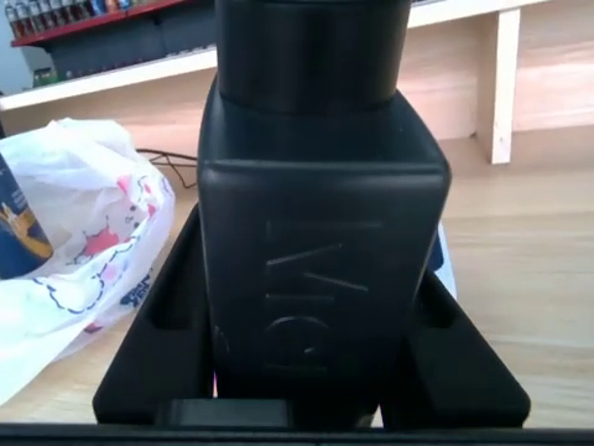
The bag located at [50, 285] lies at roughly 28.9cm from the camera.
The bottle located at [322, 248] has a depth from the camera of 6.2cm.
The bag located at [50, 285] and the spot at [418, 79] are 47.3cm apart.
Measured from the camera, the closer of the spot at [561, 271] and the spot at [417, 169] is the spot at [417, 169].
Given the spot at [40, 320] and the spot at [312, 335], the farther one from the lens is the spot at [40, 320].
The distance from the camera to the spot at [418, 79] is 53.7cm.
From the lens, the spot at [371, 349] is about 7.7cm away.
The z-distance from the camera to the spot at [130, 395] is 6.5cm.
